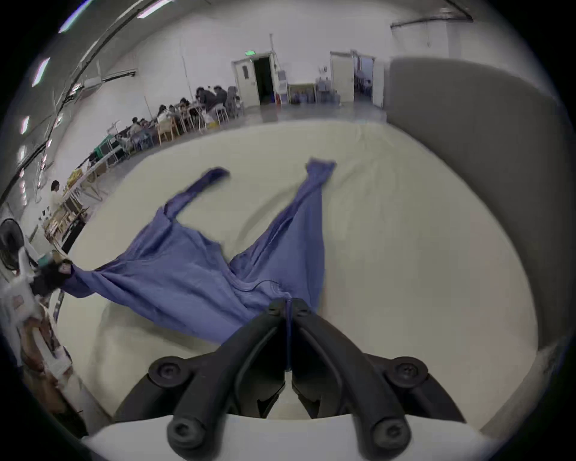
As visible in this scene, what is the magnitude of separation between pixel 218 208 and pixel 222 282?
0.22m

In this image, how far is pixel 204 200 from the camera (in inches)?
17.29

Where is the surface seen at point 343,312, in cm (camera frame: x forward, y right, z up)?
(21.6, 7.9, -11.5)

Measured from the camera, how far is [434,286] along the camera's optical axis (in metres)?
0.21

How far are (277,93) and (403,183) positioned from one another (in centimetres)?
676.8

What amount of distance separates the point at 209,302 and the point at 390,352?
27.1cm

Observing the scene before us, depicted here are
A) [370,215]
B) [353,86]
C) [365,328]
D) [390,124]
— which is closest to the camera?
[365,328]

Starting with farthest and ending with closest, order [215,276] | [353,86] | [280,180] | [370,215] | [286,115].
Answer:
[353,86], [286,115], [280,180], [370,215], [215,276]

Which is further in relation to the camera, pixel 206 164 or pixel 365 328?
pixel 206 164

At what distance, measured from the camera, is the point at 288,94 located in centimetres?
481.7

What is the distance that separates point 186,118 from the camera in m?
3.92

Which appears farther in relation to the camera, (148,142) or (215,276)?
(148,142)

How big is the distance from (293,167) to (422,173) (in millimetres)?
446

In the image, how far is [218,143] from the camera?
2.684ft

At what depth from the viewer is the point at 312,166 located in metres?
0.49

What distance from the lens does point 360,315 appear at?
209 millimetres

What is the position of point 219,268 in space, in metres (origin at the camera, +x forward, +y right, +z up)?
(0.278, -0.119, -0.066)

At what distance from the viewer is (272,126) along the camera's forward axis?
91.6 centimetres

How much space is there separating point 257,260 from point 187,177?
1.707ft

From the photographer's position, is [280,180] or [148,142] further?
[148,142]

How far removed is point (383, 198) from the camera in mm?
370

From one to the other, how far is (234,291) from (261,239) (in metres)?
0.11

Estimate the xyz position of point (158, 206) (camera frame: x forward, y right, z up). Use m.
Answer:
(0.461, -0.431, 0.080)
